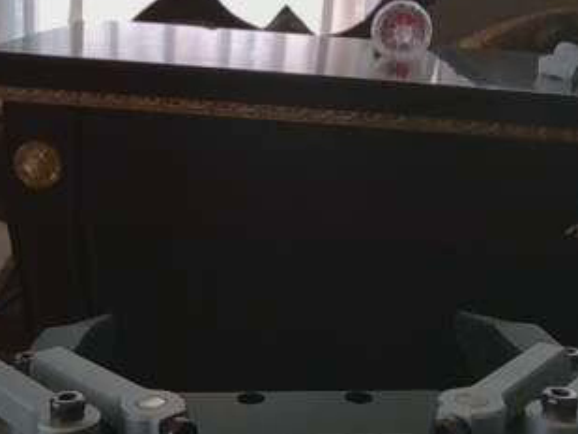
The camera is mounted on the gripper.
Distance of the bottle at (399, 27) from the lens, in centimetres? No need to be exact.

Roughly 83 cm from the viewpoint.

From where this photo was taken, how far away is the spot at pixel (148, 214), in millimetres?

Roughly 681 mm.

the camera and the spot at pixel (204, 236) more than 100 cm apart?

no

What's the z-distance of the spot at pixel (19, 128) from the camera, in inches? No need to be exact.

I'd say 25 in.

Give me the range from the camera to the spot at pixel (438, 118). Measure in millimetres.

Around 652 mm.

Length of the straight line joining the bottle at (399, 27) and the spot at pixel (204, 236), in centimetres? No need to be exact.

I'd say 34 cm.

